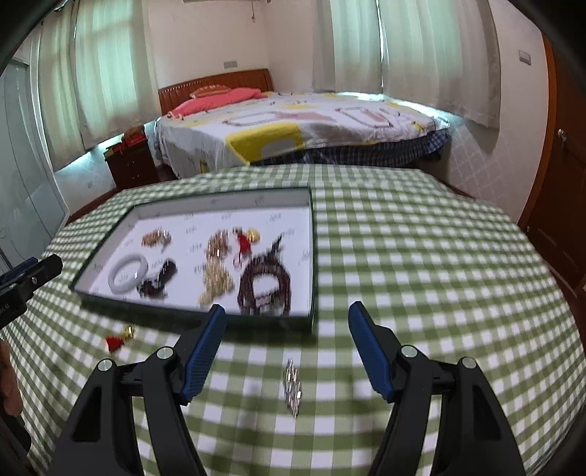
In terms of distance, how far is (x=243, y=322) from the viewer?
17.6 centimetres

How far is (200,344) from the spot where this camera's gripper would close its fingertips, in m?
0.062

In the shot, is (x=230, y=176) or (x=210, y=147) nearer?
(x=230, y=176)

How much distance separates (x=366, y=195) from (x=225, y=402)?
341 millimetres

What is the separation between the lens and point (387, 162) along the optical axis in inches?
34.88

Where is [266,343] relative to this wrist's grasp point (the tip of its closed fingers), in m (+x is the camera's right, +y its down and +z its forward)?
(-0.018, 0.043, 0.054)

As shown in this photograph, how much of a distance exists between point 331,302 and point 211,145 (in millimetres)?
554

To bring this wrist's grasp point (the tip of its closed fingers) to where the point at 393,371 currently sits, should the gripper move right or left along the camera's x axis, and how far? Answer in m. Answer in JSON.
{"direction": "right", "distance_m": 0.036}

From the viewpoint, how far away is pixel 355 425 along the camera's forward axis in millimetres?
122

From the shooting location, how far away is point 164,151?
4.896 ft

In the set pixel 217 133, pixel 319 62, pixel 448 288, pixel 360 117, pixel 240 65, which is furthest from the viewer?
pixel 240 65

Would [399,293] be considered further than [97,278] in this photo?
No

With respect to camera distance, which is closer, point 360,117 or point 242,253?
point 242,253

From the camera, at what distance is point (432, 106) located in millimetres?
976

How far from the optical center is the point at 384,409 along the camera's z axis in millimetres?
127

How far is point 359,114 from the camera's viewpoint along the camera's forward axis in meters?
0.821

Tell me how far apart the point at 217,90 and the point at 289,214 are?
7.117ft

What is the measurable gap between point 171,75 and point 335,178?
2486mm

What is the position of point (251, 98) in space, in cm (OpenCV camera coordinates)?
(-33.8, -150.1, 180.5)

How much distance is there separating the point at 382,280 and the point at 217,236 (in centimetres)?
21.7

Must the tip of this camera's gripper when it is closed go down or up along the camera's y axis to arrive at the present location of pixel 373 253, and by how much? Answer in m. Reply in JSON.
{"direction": "up", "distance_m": 0.034}

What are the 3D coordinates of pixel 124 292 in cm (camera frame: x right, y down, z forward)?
(-20.8, 5.3, 23.2)

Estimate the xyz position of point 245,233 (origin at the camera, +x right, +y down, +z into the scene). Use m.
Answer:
(-0.051, -0.024, 0.288)

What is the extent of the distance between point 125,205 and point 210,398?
49.1 centimetres

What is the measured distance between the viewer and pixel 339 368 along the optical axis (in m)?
0.160

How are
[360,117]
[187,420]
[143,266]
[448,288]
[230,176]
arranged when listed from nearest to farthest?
1. [187,420]
2. [448,288]
3. [143,266]
4. [230,176]
5. [360,117]

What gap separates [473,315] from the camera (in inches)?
6.66
